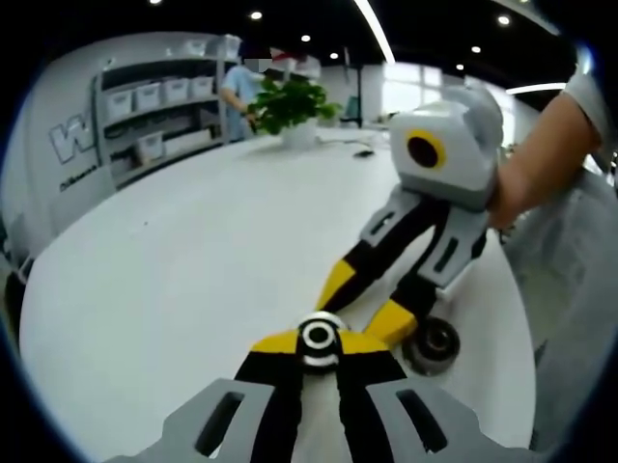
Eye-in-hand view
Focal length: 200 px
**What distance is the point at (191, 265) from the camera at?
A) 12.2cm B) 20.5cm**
B)

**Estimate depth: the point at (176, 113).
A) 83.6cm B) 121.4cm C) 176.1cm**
C)

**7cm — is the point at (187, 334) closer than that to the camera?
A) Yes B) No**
B)

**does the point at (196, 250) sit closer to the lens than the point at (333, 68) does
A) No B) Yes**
B)

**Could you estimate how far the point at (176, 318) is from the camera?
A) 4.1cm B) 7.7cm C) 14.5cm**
C)

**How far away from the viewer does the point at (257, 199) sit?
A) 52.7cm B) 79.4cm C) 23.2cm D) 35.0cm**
D)

